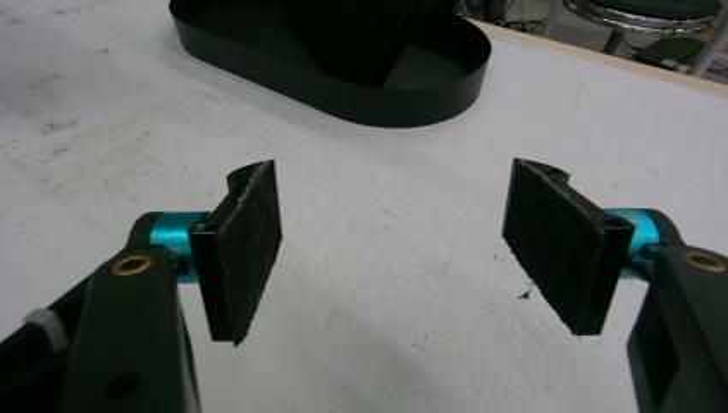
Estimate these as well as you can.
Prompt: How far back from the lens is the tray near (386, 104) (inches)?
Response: About 9.7 inches.

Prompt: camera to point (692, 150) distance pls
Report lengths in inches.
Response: About 9.9 inches.

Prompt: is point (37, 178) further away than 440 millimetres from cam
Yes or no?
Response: No.

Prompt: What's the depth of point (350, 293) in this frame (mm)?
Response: About 171 millimetres.

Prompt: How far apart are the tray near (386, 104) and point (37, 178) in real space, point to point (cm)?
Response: About 21.4 centimetres.

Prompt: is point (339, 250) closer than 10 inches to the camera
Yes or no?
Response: Yes.

